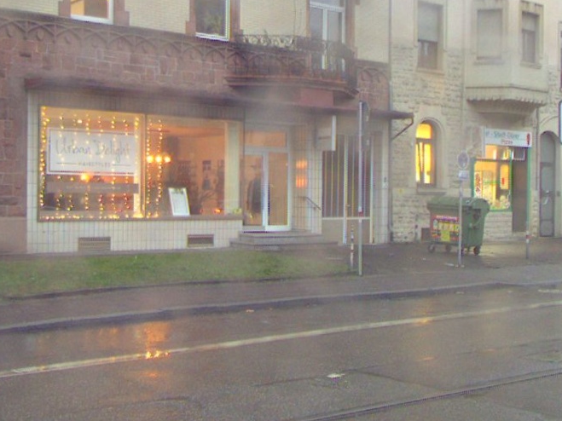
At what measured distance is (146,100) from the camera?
64.4 ft

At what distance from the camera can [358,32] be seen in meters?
24.4

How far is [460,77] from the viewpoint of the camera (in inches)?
1079

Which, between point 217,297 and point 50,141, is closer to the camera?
point 217,297

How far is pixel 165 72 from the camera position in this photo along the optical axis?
65.8 feet

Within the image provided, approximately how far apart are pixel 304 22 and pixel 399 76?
3.90 meters

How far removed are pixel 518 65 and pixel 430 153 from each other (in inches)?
157

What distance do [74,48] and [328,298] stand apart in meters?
8.68

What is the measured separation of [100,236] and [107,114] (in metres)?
3.17

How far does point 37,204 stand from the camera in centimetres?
1787

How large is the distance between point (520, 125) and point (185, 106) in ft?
45.0

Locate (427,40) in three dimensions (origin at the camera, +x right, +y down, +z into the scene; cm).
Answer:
(452, -515, 2712)

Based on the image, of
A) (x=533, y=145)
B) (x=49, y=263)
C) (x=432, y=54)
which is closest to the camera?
(x=49, y=263)

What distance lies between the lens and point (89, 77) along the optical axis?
58.1 ft

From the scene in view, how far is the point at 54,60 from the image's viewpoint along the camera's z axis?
18028 mm

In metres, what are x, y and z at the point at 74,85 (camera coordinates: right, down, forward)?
(-4.62, -2.69, 18.30)

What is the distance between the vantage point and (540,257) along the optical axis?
21.2m

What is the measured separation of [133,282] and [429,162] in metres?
16.3

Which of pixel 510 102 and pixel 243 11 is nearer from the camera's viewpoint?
pixel 243 11

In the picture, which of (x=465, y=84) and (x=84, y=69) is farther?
(x=465, y=84)

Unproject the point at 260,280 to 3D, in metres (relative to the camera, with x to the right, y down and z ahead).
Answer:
(-0.38, 1.13, 14.23)

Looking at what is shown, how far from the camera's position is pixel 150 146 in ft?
86.1

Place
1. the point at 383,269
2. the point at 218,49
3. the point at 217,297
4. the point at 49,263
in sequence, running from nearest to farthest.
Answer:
the point at 217,297, the point at 49,263, the point at 383,269, the point at 218,49
